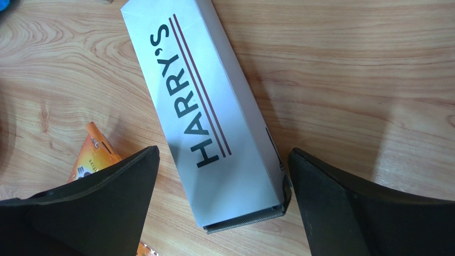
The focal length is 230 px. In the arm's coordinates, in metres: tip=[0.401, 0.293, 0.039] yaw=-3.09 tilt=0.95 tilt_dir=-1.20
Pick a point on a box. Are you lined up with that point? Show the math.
Box: at (234, 179)
Going straight down, the gripper lands at: (223, 153)
Offset right in the image ≈ 0.015 m
Offset up in the image ≈ -0.012 m
Image right, in the arm's axes = (cos(yaw), sin(yaw)) = (cos(-3.09), sin(-3.09)) = (-0.999, -0.052)
Image up, in the arm's axes = (-sin(yaw), cos(yaw)) = (0.052, -0.999)
Move = offset right × image right + offset up × image up = 0.015 × (-0.999, -0.052) + (-0.012) × (0.052, -0.999) = (-0.016, 0.011) m
New position = tip + move = (0.401, 0.293) + (-0.016, 0.011) = (0.385, 0.304) m
Length of the move = √((-0.016)² + 0.011²) = 0.019 m
Lined up (within 0.02 m)? 0.019 < 0.02, so yes
